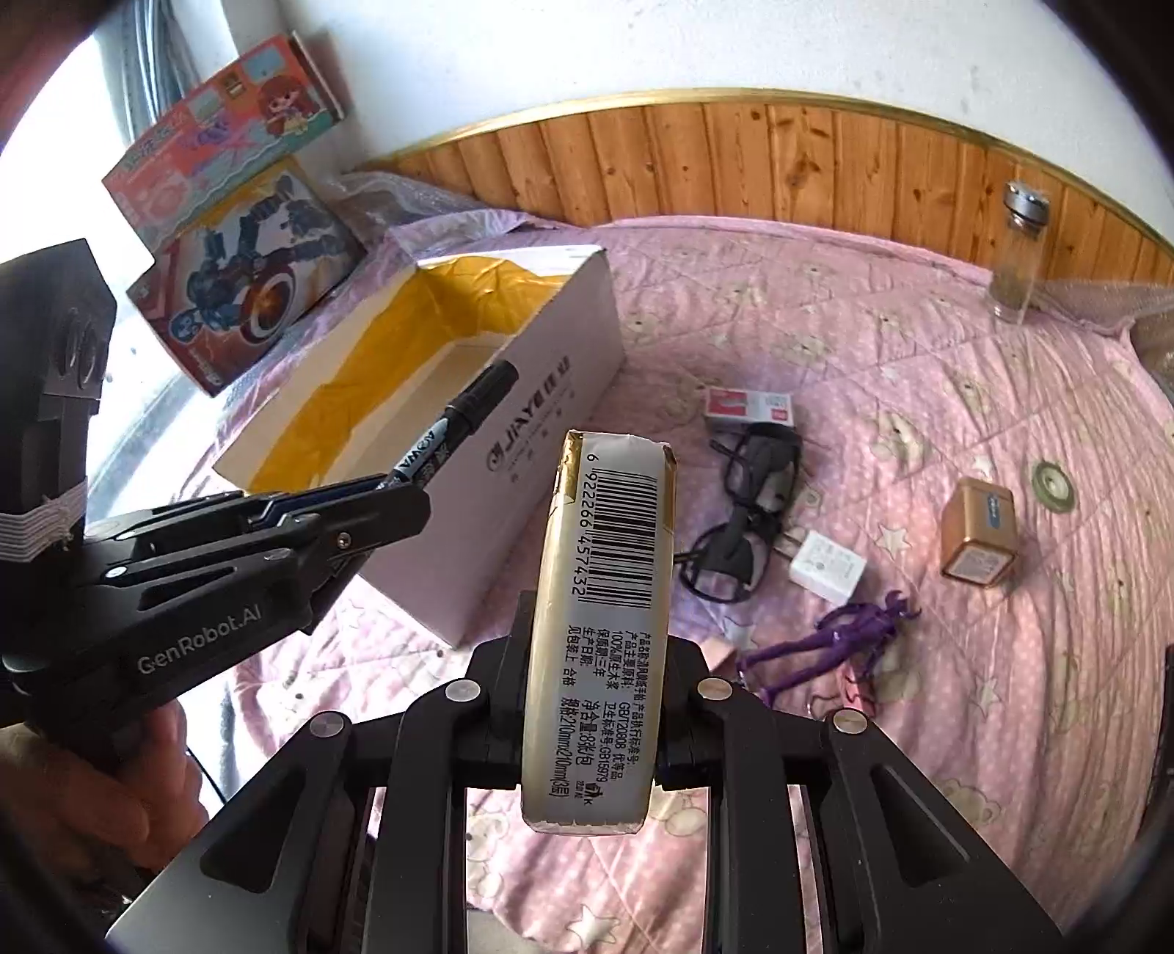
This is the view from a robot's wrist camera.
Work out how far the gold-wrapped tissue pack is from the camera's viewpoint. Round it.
8 cm
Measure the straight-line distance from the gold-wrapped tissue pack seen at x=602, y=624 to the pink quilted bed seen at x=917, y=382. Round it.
41 cm
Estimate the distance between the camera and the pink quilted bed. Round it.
33 cm
